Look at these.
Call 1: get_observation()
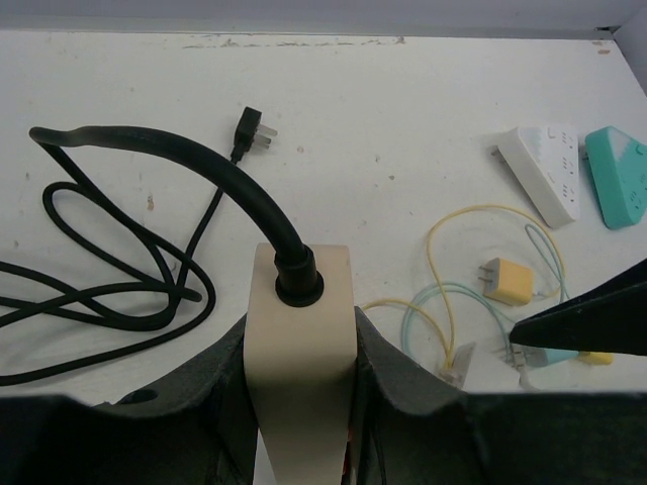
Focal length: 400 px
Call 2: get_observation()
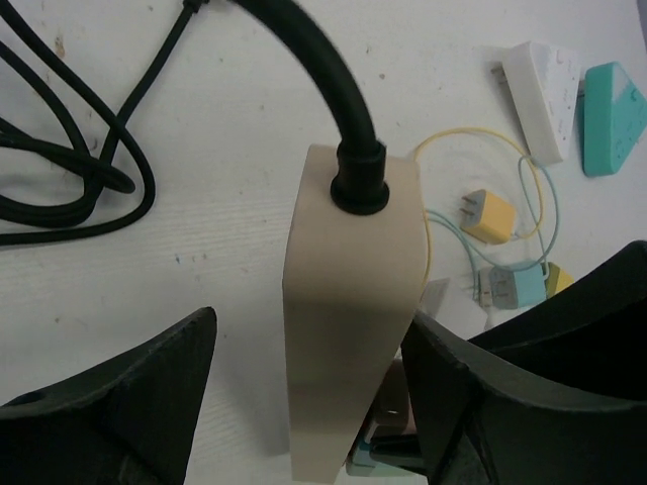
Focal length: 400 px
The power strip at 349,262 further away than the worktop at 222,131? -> Nope.
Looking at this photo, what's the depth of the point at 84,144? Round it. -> ~22 centimetres.
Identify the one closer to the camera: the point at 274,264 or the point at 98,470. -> The point at 98,470.
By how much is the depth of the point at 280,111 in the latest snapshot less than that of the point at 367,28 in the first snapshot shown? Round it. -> 21 centimetres.
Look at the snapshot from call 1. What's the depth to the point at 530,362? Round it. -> ~40 centimetres.
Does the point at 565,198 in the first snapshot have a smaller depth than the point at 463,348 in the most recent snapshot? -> Nope.
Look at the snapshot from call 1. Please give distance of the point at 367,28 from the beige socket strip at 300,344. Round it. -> ~53 centimetres.
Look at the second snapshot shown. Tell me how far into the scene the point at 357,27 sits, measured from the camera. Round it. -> ~36 centimetres.
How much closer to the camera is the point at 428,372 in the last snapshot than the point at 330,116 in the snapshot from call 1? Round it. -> 34 centimetres.
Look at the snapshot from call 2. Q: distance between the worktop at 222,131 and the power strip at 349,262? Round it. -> ~24 centimetres.
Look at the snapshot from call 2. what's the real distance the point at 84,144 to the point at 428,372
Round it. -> ~22 centimetres.
